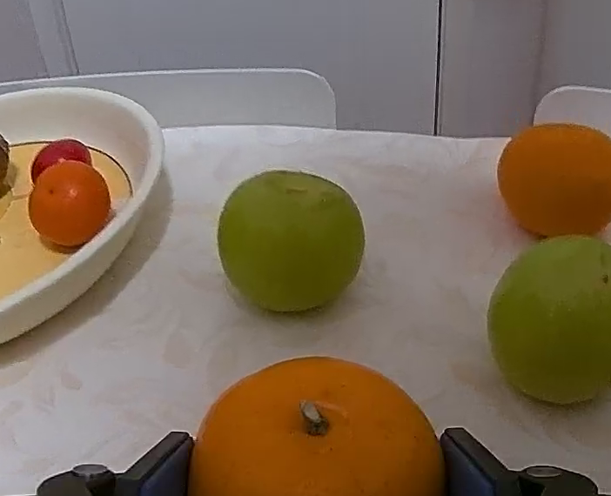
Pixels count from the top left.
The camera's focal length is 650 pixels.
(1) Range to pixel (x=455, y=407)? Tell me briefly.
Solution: Maybe 20.5 centimetres.
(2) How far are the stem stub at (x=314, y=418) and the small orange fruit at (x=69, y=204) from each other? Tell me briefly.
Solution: Just about 17.6 centimetres.
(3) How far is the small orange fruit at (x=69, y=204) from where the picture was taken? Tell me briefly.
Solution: 25.8 centimetres or so.
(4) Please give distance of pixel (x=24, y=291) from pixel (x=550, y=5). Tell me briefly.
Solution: They're about 106.1 centimetres apart.
